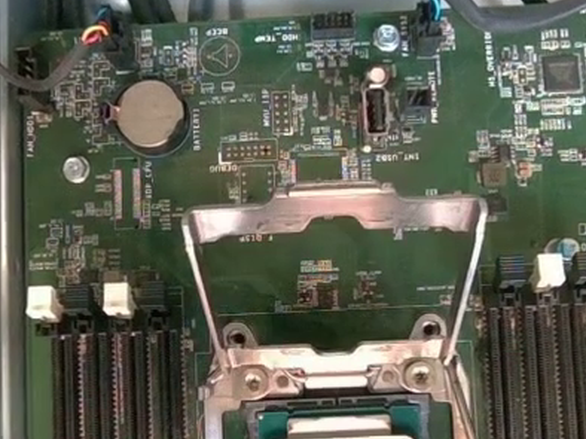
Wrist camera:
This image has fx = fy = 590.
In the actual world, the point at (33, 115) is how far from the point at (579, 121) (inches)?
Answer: approx 6.4 in
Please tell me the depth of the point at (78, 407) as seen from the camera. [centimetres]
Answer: Around 16.6 cm.
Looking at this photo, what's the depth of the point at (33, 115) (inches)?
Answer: Depth: 7.2 in.
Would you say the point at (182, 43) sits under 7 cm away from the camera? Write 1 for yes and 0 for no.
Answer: 0
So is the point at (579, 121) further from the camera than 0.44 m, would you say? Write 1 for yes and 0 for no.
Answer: 0
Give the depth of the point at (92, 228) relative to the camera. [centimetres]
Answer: About 17.6 cm from the camera.
